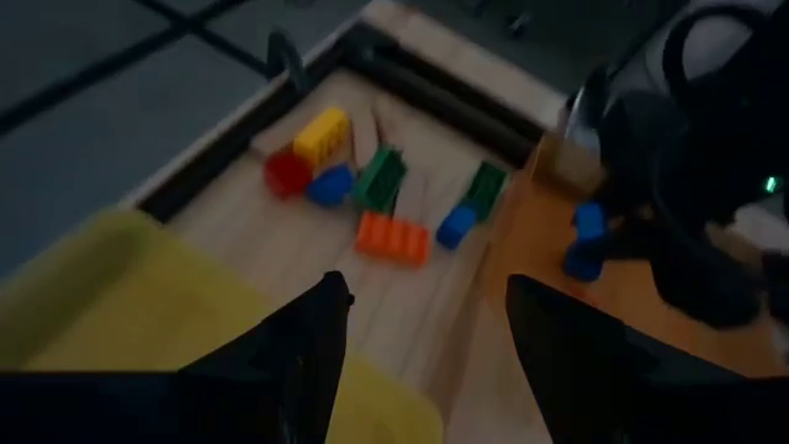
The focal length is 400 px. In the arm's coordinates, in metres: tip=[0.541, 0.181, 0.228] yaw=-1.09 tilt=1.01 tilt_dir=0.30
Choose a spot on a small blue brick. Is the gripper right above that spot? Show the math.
Small blue brick: at (459, 222)
Going straight down, the gripper lands at: (330, 432)
Error right in the picture ≈ 0.096 m
Error up in the picture ≈ 0.172 m
Picture right, in the arm's axes = (cos(yaw), sin(yaw)) = (cos(-1.09), sin(-1.09)) = (0.462, -0.887)
Picture up, in the arm's axes = (-sin(yaw), cos(yaw)) = (0.887, 0.462)
Move = error right × picture right + error up × picture up = 0.096 × (0.462, -0.887) + 0.172 × (0.887, 0.462) = (0.197, -0.006) m
Target = tip + move = (0.541, 0.181) + (0.197, -0.006) = (0.738, 0.175) m
Distance to move = √(0.197² + (-0.006)²) = 0.197 m
Lined up (within 0.02 m)? 0.197 ≥ 0.02, so no
